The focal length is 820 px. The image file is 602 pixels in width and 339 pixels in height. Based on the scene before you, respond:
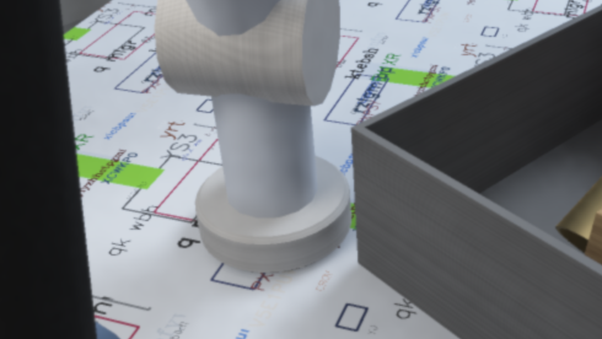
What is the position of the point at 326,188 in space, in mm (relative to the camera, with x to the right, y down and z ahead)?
(20, 15, 637)

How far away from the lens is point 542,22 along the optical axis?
925 mm

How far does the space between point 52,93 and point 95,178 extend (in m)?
0.487

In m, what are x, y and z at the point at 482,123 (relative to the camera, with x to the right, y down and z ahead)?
(0.140, -0.036, 0.628)

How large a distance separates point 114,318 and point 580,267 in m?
0.328

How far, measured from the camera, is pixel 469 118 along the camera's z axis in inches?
24.24

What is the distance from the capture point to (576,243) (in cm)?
58.6

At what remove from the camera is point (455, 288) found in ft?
1.720

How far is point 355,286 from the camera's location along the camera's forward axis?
59.5 cm

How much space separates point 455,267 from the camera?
51.5 cm

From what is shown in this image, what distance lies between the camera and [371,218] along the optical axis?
0.573 metres

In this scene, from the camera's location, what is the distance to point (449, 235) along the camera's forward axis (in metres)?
0.506

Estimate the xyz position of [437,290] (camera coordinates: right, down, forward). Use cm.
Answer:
(9.1, 8.0, 54.2)

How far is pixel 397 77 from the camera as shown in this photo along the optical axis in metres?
0.844
